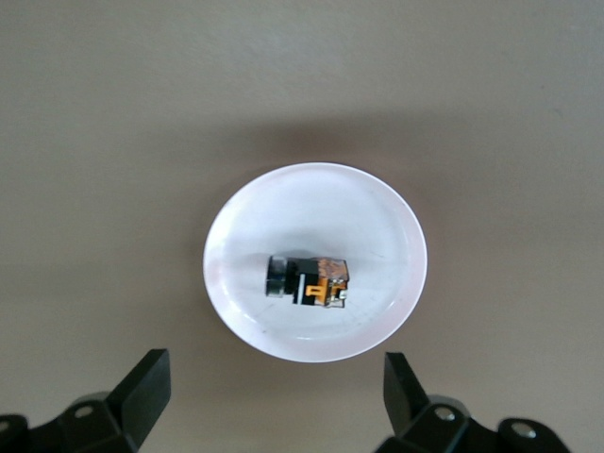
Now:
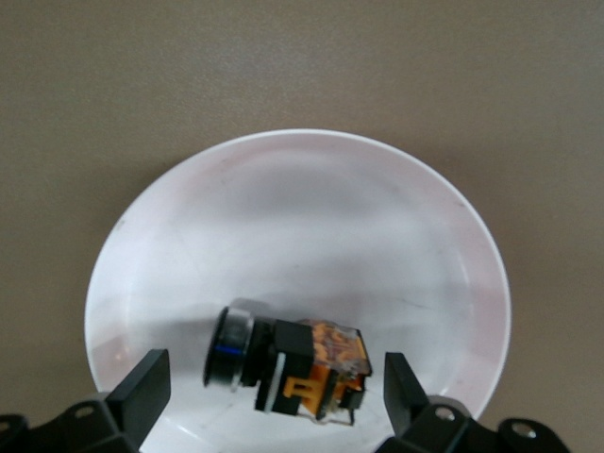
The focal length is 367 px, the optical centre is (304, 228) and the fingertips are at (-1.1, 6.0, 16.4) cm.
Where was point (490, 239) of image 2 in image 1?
[417, 222]
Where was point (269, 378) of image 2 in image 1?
[297, 287]
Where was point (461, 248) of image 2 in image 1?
[404, 226]
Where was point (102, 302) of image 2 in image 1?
[212, 246]
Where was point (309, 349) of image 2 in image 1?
[316, 271]
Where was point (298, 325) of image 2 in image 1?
[310, 260]
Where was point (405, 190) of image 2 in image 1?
[375, 193]
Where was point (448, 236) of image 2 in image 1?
[398, 219]
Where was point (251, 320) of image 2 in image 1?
[285, 260]
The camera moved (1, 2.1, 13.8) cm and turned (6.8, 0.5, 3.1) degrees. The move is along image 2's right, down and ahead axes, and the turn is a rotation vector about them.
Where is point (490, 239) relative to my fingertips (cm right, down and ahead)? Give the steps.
In image 1: (417, 222)
Lens distortion: small
With the camera's turn undone = (417, 222) rotated by (-6.8, -0.5, -3.1) degrees = (415, 260)
Shift in x = 415 - 490 = -75 px
Pixels from centre = 415 - 304 = 111 px
Depth = (focal length * move right - pixels from centre * move ahead) / shift = (367 * 1 - 111 * 13.8) / (-75) = (367 - 1531.8) / (-75) = -1164.8 / (-75) = 15.5 cm
Right of the camera = (x - centre x) * depth / focal length = (490 - 304) * 15.5 / 367 = 7.9 cm
Down from the camera = (y - centre y) * depth / focal length = (239 - 228) * 15.5 / 367 = 0.5 cm
From the fingertips = (right, down, depth) - fingertips = (7.9, 0.5, 15.5) - (-1.1, 6.0, 16.4) = (9.0, -5.5, -0.9) cm
Between the fingers? no
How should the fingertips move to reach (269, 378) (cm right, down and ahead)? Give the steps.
In image 1: (297, 287)
Lens distortion: small
With the camera's turn undone = (297, 287) rotated by (-6.8, -0.5, -3.1) degrees = (298, 333)
Shift in y = 333 - 378 = -45 px
Pixels from centre = 333 - 228 = 105 px
Depth = (focal length * move down - pixels from centre * move ahead) / shift = (367 * 2.1 - 105 * 13.8) / (-45) = (770.7 - 1449) / (-45) = -678.3 / (-45) = 15.1 cm
Right of the camera = (x - centre x) * depth / focal length = (269 - 304) * 15.1 / 367 = -1.4 cm
Down from the camera = (y - centre y) * depth / focal length = (378 - 228) * 15.1 / 367 = 6.2 cm
From the fingertips = (right, down, depth) - fingertips = (-1.4, 6.2, 15.1) - (-1.1, 6.0, 16.4) = (-0.3, 0.2, -1.3) cm
Between the fingers? yes
